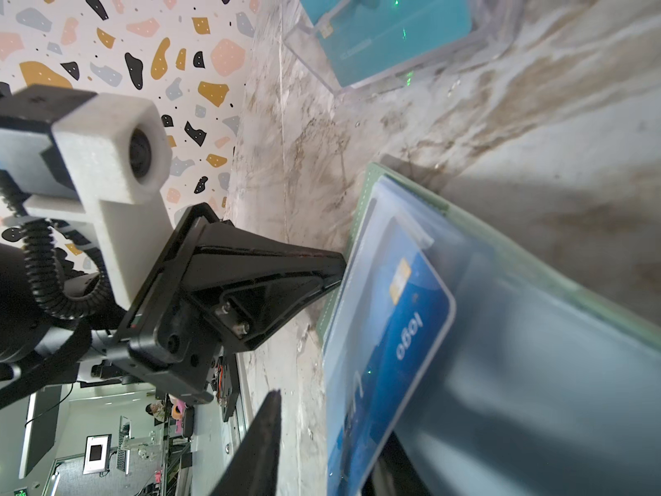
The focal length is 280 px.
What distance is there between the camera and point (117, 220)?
0.362 ft

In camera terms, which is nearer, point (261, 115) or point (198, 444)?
point (261, 115)

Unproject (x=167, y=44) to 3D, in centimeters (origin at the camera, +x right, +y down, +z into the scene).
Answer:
(-28.4, -33.0, 46.7)

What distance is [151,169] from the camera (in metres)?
0.11

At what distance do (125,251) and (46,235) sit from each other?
3.7 cm

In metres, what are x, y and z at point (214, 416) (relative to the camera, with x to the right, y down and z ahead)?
(-0.197, 0.265, 0.464)

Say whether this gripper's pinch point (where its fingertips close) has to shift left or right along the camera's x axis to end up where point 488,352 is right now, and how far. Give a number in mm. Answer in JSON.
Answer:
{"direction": "right", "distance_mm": 51}

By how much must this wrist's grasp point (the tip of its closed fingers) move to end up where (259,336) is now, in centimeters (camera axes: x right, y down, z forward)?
(-3.9, 0.1, 7.4)

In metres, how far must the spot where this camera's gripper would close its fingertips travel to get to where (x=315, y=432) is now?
0.10

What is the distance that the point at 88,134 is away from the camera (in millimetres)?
85

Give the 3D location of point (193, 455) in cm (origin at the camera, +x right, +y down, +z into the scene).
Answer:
(-32.8, 46.3, 65.5)

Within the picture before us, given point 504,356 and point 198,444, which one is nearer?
point 504,356

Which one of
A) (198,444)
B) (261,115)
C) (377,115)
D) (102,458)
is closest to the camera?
(377,115)

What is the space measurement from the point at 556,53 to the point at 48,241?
0.20 metres

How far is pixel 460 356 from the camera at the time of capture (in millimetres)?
89

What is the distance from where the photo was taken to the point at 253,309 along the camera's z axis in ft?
0.53

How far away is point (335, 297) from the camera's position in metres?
0.16

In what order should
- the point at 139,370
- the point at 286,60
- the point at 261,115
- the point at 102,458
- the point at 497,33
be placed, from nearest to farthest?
the point at 497,33 < the point at 139,370 < the point at 286,60 < the point at 261,115 < the point at 102,458

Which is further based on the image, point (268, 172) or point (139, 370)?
point (268, 172)

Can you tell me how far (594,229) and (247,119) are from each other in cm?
46.0

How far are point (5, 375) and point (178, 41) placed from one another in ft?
1.73

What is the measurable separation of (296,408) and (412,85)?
20.3 centimetres

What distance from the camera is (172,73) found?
0.49m

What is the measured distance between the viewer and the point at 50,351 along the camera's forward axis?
152 millimetres

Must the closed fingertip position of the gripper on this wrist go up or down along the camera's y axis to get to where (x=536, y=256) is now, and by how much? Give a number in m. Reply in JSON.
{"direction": "up", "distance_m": 0.047}

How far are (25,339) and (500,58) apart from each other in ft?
0.77

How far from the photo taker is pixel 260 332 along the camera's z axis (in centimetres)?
16.2
